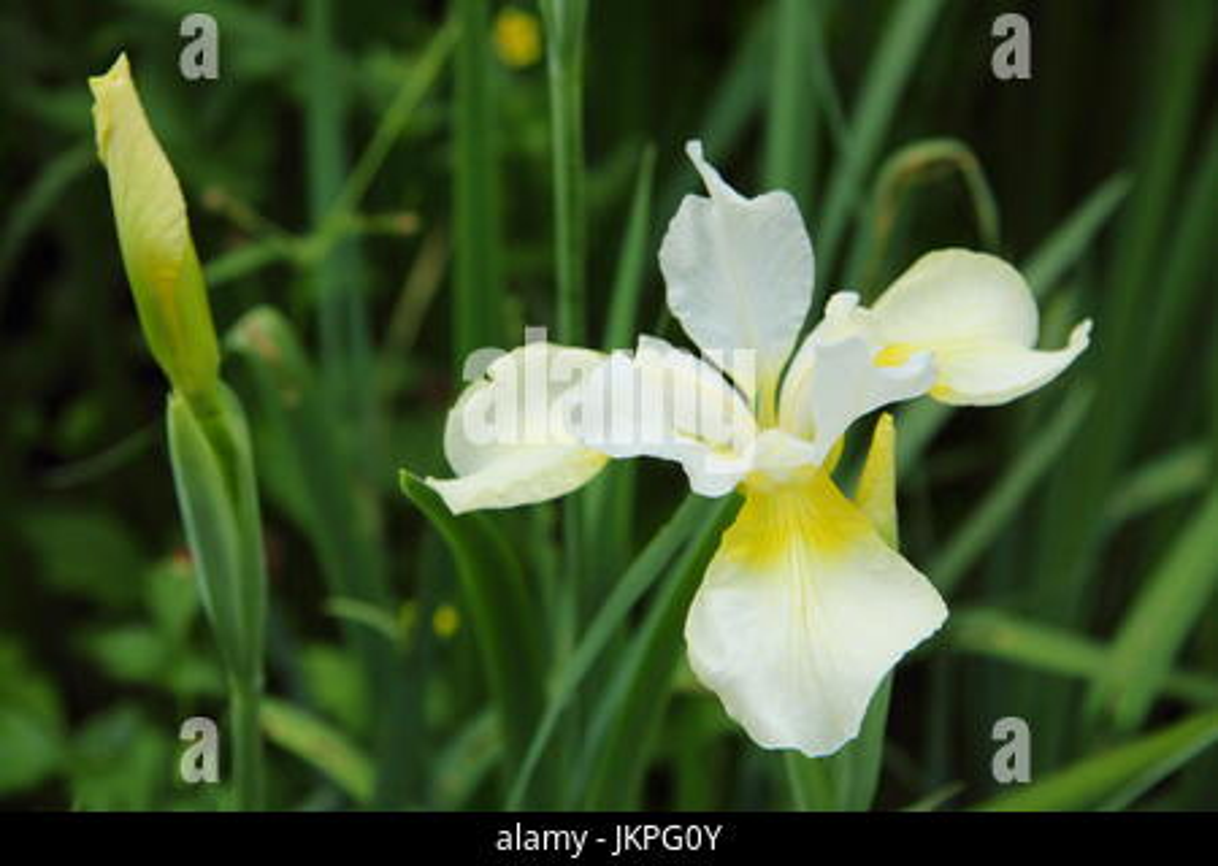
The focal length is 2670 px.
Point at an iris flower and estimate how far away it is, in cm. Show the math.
Position in the image: (764, 445)
Edges: (726, 710), (791, 201)
Span in pixels = √((791 − 726)² + (710 − 201)²) = 513 px
Actual span ≈ 7.0 cm
Distance from the camera = focal length × actual span / span in pixels = 2670 × 7.0 / 513 = 36.4 cm
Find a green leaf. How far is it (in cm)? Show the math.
Position in the image: (610, 629)
Edges: (510, 807), (694, 496)
Span in pixels = √((694 − 510)² + (807 − 496)²) = 361 px
Actual span ≈ 5.5 cm
Distance from the camera = focal length × actual span / span in pixels = 2670 × 5.5 / 361 = 40.7 cm
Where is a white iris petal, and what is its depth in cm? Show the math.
Position in the image: (740, 277)
Edges: (696, 142), (764, 388)
Span in pixels = √((764 − 696)² + (388 − 142)²) = 255 px
Actual span ≈ 3.6 cm
Distance from the camera = focal length × actual span / span in pixels = 2670 × 3.6 / 255 = 37.7 cm
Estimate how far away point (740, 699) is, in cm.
34.3
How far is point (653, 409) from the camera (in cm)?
35.9
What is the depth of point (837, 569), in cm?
35.7
